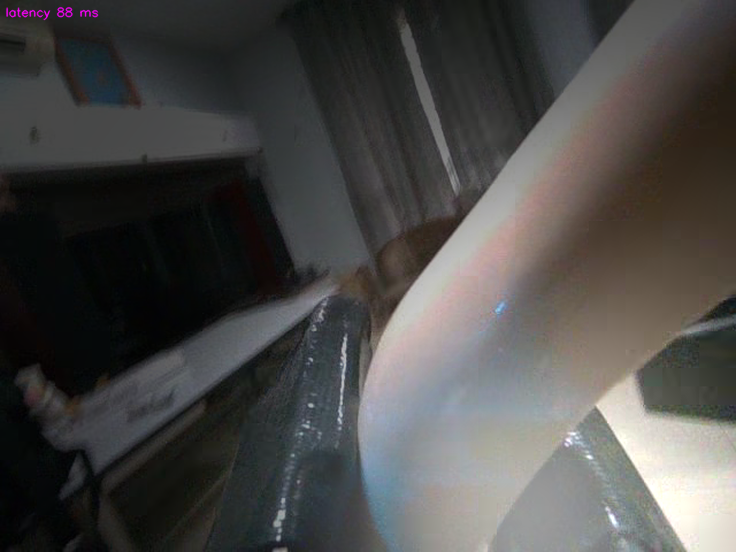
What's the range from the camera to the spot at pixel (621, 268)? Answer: approx. 0.063 m
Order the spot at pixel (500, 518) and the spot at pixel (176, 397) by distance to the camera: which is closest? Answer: the spot at pixel (500, 518)
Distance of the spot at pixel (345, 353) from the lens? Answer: approx. 0.070 m
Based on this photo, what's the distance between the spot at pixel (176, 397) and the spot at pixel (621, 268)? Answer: approx. 1.430 m
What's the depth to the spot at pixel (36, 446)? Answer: approx. 0.886 m
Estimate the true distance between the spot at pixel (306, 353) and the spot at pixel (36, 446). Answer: approx. 1.082 m
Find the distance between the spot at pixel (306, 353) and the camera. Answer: approx. 0.066 m
